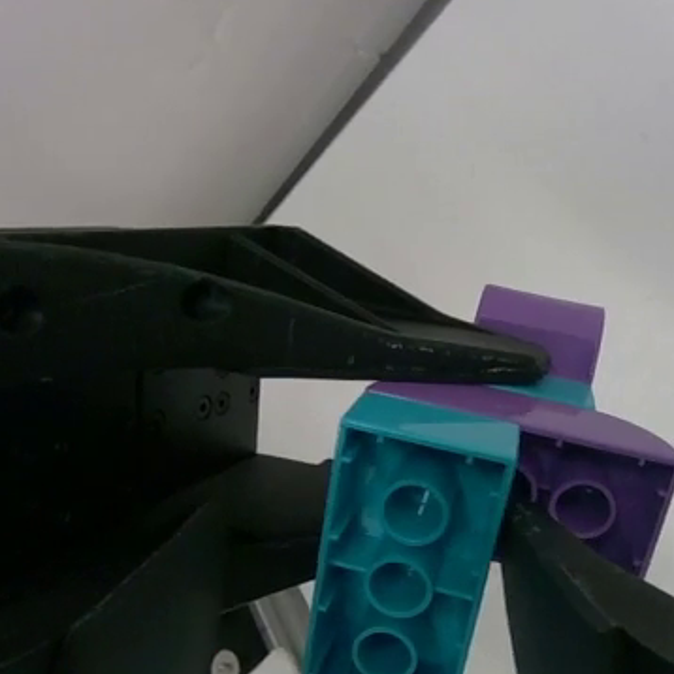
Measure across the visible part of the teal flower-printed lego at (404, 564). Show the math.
Real span ≈ 3.2 cm
Edges: (323, 544), (484, 584)
Span in pixels = √((484 − 323)² + (584 − 544)²) = 166 px
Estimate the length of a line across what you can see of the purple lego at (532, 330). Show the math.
Real span ≈ 3.1 cm
Edges: (477, 316), (600, 347)
Span in pixels = √((600 − 477)² + (347 − 316)²) = 127 px
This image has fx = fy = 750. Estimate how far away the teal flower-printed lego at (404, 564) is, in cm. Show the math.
Distance = focal length × real span / span in pixels = 750 × 3.2 / 166 = 14.5 cm
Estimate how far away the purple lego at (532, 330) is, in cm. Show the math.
Distance = focal length × real span / span in pixels = 750 × 3.1 / 127 = 18.3 cm
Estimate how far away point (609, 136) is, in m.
0.502
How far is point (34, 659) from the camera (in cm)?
7.3
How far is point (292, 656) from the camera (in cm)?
55.2
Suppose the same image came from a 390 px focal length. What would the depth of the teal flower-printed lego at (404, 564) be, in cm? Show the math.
Distance = focal length × real span / span in pixels = 390 × 3.2 / 166 = 7.5 cm
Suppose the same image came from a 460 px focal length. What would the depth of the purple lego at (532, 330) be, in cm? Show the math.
Distance = focal length × real span / span in pixels = 460 × 3.1 / 127 = 11.2 cm
